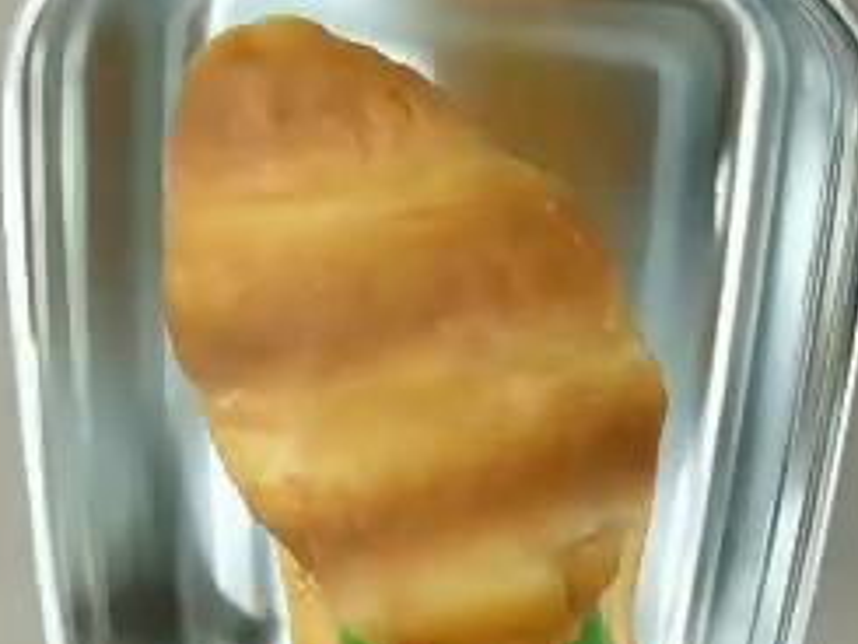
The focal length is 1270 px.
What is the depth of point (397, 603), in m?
0.114
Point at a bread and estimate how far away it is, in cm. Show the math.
Pixel: (407, 348)
Opposite edges: (233, 32), (573, 636)
Size in the image = sqrt((573 - 233)^2 + (636 - 32)^2) = 693 px
Actual size ≈ 6.7 cm
Distance from the camera = focal length * actual size / size in the image = 1270 * 6.7 / 693 = 12.3 cm
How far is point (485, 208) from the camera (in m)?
0.118
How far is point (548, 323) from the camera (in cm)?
11.7
